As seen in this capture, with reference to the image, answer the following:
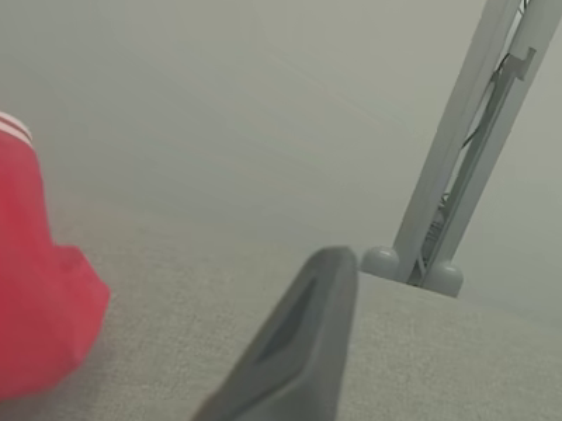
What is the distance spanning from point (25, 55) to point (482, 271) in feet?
1.65

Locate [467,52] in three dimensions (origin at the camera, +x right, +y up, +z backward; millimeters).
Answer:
(177, 156, -657)

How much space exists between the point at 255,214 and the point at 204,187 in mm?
57

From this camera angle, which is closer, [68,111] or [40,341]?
[40,341]

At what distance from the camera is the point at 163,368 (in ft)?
1.08

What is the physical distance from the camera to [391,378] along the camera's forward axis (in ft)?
1.17

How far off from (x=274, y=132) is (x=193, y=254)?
12.53 inches

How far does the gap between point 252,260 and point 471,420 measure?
171mm

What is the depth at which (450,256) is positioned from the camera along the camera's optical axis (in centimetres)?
76.8

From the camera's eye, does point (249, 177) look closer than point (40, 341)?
No

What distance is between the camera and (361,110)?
0.70 meters

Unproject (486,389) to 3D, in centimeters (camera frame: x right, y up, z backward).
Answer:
(11.0, -10.0, -36.7)

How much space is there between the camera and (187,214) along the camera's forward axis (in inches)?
30.77

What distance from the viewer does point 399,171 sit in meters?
0.72

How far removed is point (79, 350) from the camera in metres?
0.27

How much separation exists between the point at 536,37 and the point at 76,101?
1.477ft

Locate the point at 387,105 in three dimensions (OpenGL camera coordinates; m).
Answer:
(0.104, 0.105, -0.696)

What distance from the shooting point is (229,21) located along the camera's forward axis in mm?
690

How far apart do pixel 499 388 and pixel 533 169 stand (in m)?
0.39

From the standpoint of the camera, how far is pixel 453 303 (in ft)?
1.52
